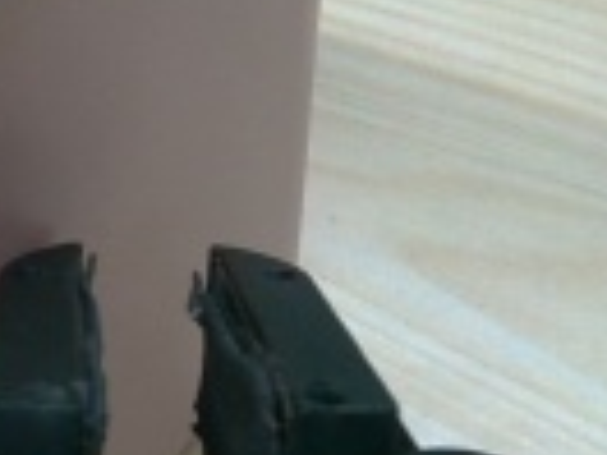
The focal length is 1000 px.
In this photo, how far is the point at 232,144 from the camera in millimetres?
133

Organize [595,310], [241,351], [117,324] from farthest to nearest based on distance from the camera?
[595,310] > [117,324] > [241,351]

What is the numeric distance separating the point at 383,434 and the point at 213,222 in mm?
69

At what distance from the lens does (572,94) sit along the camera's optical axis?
0.802ft

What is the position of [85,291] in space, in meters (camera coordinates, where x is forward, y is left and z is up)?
(0.091, 0.020, -0.006)

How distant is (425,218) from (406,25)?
6.1cm

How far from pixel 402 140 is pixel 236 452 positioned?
0.15 m

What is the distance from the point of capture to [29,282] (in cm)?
8.9

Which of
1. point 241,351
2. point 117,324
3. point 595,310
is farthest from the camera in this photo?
point 595,310

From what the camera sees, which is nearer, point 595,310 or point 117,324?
point 117,324

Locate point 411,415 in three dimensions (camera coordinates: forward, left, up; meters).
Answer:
(0.191, -0.018, -0.034)

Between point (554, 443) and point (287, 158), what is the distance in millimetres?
72

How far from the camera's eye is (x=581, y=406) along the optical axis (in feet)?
0.64

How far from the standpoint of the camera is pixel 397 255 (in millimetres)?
214

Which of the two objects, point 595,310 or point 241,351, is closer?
point 241,351

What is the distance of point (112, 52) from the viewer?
0.09 m

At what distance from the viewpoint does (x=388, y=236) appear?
0.22 metres

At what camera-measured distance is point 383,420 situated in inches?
3.05

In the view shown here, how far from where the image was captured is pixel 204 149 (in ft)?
0.41

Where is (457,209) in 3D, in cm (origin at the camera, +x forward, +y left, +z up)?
(22.2, -3.0, 0.4)

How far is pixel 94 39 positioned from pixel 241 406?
0.04m
